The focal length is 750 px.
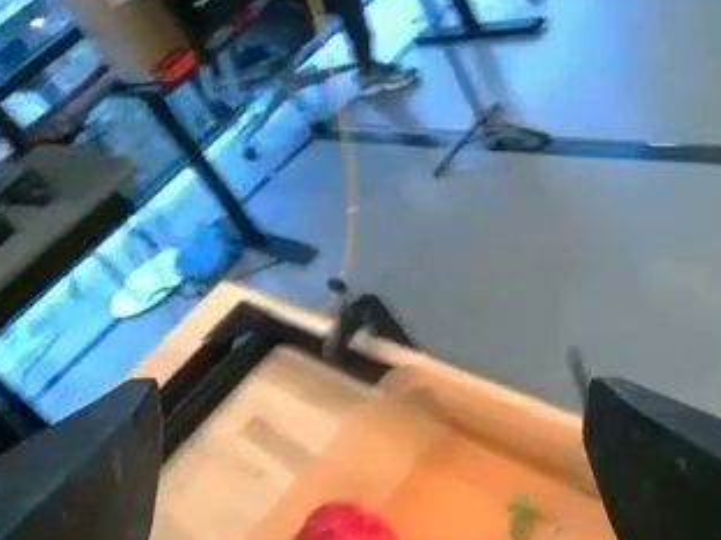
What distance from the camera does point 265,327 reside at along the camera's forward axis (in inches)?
29.32

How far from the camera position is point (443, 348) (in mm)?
1992

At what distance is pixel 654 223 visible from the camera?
1965 millimetres

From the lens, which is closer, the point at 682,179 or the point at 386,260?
the point at 682,179

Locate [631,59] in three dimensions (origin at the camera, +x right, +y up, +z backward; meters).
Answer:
(0.928, 0.724, -2.647)

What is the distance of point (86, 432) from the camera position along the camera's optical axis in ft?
0.275

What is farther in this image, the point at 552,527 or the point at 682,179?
the point at 682,179

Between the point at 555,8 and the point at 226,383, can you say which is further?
the point at 555,8

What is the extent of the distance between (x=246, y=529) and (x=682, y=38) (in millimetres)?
2513

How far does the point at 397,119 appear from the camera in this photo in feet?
10.464

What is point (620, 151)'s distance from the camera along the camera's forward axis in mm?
2272

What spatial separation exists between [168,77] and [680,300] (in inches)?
60.76

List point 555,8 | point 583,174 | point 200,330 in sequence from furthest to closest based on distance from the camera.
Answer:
point 555,8 → point 583,174 → point 200,330

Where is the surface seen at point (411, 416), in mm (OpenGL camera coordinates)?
(36, -104, -538)

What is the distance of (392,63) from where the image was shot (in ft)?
11.404

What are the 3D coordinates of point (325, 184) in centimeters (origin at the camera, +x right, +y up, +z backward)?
(-14.6, 34.9, -308.6)

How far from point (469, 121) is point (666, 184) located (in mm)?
954

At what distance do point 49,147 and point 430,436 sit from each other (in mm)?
922

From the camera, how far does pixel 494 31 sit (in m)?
3.377

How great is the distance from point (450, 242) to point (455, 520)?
6.187ft

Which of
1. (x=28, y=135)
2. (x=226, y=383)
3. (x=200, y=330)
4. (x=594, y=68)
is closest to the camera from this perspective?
(x=226, y=383)

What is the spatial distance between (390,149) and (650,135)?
3.517 ft

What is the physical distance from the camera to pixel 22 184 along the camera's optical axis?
1074 mm
